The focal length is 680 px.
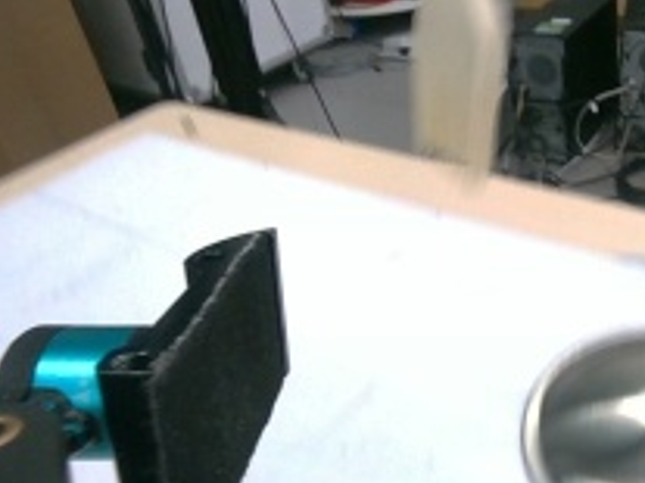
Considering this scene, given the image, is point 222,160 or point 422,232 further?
point 222,160

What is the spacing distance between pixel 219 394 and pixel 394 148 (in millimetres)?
2051

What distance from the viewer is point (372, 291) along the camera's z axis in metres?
0.46

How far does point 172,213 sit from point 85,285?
0.325ft

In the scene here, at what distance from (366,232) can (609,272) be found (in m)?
0.18

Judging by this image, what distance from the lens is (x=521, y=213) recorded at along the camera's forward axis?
499 mm

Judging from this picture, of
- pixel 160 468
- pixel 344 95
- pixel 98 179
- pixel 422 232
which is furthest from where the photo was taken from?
pixel 344 95

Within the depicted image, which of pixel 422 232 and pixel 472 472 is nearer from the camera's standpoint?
pixel 472 472

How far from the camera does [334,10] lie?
116.41 inches

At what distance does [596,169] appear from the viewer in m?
1.72

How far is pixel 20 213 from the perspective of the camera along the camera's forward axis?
677 mm

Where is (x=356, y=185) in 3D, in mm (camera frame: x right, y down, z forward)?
(32, -49, 595)

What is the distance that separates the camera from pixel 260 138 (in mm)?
736

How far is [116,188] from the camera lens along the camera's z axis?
67.6 cm

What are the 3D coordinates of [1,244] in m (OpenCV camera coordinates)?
(-0.267, 0.003, 0.634)

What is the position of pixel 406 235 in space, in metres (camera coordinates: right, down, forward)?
(0.064, -0.005, 0.502)

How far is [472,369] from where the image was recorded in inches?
14.77

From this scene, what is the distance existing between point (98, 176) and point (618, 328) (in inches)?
20.76

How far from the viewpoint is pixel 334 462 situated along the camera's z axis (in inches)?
13.72

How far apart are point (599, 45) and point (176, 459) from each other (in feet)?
6.22

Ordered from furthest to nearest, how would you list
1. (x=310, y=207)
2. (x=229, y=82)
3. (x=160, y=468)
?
(x=229, y=82) → (x=310, y=207) → (x=160, y=468)

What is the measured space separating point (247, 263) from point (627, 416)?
11.01 inches

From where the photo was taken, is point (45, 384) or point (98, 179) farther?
point (98, 179)
